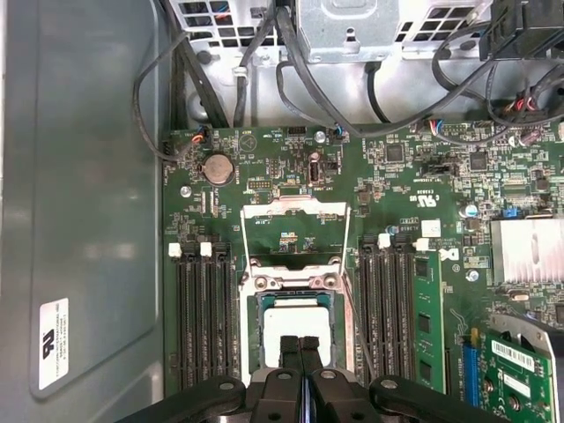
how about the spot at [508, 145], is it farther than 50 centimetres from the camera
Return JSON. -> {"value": false}
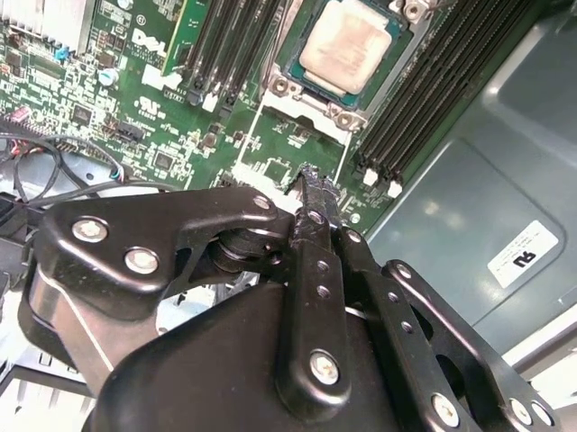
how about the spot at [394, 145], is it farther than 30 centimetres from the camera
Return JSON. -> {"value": false}
